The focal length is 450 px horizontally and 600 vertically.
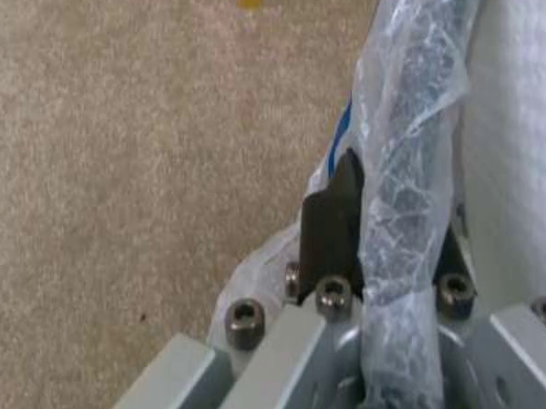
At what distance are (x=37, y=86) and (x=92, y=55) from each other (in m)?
0.051

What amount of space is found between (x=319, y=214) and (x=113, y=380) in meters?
0.265

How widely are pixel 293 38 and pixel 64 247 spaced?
0.257 meters

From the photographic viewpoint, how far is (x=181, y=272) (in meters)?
0.365

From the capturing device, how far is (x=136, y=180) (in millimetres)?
391

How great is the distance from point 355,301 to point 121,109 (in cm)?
36.2

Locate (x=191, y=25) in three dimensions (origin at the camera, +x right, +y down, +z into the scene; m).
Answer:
(-0.080, -0.135, 0.459)

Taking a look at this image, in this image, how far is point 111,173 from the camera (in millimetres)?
392

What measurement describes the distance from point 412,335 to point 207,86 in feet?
1.213

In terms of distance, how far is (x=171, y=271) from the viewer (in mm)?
364

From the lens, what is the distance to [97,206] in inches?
14.99

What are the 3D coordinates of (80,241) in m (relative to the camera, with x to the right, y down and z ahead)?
(-0.149, 0.022, 0.369)

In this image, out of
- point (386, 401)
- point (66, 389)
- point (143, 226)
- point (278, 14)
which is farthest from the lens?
point (278, 14)

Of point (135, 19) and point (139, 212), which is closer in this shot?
point (139, 212)

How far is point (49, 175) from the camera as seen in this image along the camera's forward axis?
0.389 meters

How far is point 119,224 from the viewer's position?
37.6 centimetres

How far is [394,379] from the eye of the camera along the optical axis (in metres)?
0.089

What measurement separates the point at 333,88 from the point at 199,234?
17.3cm

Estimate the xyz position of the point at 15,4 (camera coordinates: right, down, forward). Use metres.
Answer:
(-0.244, -0.145, 0.453)

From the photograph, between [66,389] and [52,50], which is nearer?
[66,389]

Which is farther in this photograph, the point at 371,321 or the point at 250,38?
the point at 250,38

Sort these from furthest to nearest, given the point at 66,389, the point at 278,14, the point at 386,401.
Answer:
1. the point at 278,14
2. the point at 66,389
3. the point at 386,401

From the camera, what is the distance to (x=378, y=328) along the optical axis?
91 mm
